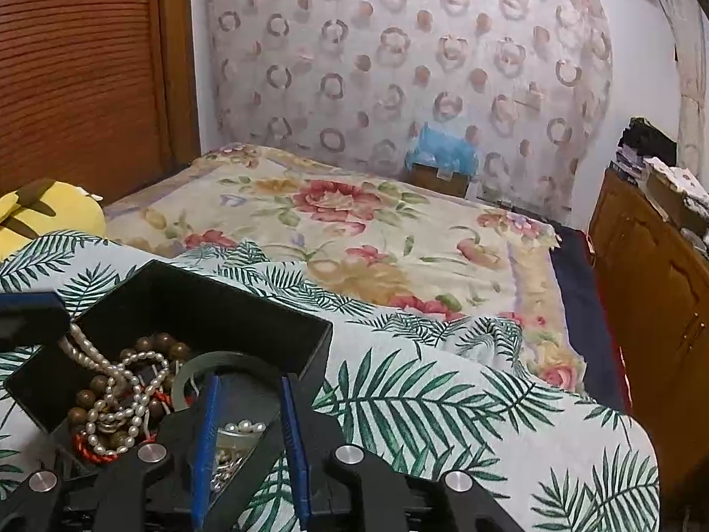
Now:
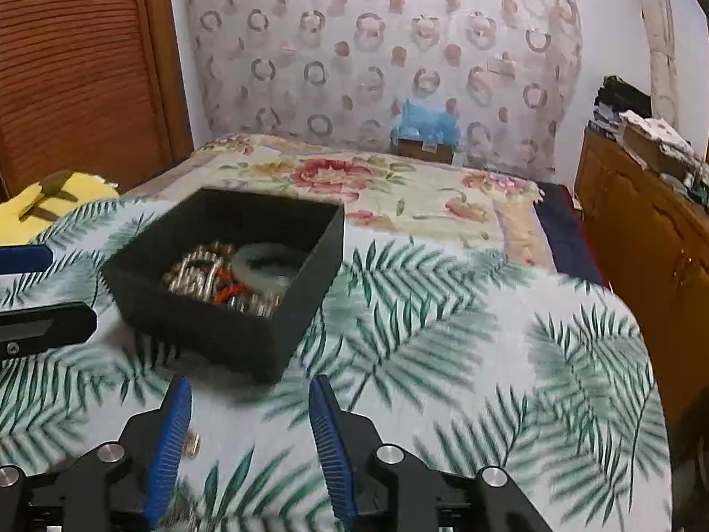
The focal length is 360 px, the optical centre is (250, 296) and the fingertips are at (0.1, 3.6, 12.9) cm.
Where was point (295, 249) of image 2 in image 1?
[267, 363]
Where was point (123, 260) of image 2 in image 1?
[31, 377]
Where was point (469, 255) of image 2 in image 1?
[487, 380]
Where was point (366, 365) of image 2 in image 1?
out of view
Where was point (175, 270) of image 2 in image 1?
[97, 386]
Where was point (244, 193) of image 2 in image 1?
[200, 279]
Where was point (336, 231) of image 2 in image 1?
[319, 358]
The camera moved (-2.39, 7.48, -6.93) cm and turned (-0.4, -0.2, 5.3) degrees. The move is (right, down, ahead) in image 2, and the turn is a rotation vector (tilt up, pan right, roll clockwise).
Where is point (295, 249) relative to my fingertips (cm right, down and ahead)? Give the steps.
Same point in image 1: (267, 363)
Lens distortion: small
With the camera's turn undone = (267, 363) rotated by (0.4, 0.2, -5.3) degrees = (274, 359)
Shift in y = 359 - 249 = 110 px
Pixels from centre = 359 - 296 = 63 px
Depth = (focal length * move down - pixels from centre * move ahead) / shift = (360 * 7.48 - 63 * (-6.93)) / 110 = (2692.8 - (-436.59)) / 110 = 3129.39 / 110 = 28.4 cm
Right of the camera = (x - centre x) * depth / focal length = (295 - 250) * 28.4 / 360 = 3.5 cm
Down from the camera = (y - centre y) * depth / focal length = (249 - 296) * 28.4 / 360 = -3.7 cm
From the fingertips = (right, down, depth) - fingertips = (3.5, -3.7, 28.4) - (0.1, 3.6, 12.9) = (3.4, -7.3, 15.5) cm
Would the fingertips close on that exact spot? no
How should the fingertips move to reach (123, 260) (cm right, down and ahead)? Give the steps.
Same point in image 1: (31, 377)
Lens distortion: too large to triangulate
Depth ≈ 24.0 cm
Right of the camera ≈ -8.9 cm
Down from the camera ≈ -2.5 cm
From the fingertips = (right, down, depth) - fingertips = (-8.9, -2.5, 24.0) - (0.1, 3.6, 12.9) = (-9.0, -6.1, 11.1) cm
Would the fingertips close on that exact spot? no
